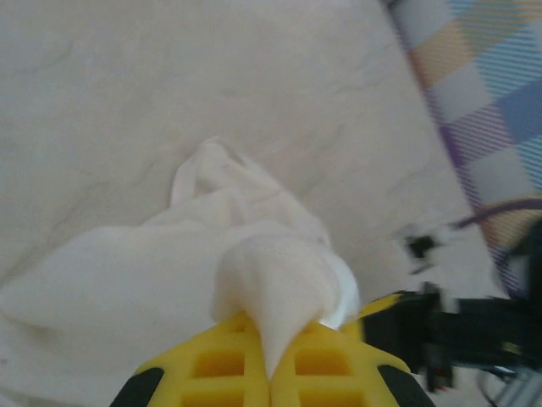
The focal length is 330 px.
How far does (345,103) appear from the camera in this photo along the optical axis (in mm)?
504

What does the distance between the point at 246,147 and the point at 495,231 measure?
1.794ft

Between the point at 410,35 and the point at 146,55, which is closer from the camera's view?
the point at 146,55

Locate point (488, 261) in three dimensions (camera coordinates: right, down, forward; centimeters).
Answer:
(39.2, 10.0, 58.0)

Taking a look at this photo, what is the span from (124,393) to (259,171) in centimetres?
34.2

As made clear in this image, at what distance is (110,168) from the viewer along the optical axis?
1.012ft

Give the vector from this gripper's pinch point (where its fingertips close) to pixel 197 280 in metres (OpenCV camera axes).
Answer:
(-0.067, 0.037, 0.227)

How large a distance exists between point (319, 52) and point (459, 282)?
42.2 centimetres

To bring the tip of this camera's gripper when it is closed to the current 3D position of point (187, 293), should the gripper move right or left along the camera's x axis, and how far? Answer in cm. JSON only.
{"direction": "left", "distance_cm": 7.4}

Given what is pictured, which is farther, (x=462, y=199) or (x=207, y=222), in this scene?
(x=462, y=199)

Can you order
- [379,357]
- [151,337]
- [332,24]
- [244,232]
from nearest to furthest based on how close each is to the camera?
[379,357]
[151,337]
[244,232]
[332,24]

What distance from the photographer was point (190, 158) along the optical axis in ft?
1.154

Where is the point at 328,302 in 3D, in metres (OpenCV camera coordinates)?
(0.016, 0.024, 0.083)

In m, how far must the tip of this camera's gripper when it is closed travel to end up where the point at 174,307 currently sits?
0.233

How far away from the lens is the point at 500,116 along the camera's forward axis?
1.947 ft

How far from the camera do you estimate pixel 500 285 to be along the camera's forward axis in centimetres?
57.8

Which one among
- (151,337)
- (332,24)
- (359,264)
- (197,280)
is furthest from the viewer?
(332,24)

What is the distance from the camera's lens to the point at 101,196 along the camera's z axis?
298mm

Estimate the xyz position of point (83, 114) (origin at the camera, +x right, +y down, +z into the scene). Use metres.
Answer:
(-0.172, -0.085, 0.310)

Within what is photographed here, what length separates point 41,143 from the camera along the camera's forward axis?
285 millimetres

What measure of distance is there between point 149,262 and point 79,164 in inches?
4.24

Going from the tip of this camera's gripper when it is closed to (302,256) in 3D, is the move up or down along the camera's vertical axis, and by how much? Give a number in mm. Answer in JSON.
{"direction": "up", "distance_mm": 21}

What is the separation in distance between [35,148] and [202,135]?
0.156 m

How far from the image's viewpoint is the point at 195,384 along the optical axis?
0.192 ft

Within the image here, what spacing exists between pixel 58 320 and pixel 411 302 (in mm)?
287

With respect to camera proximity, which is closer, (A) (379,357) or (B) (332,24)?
(A) (379,357)

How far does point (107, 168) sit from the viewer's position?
307 mm
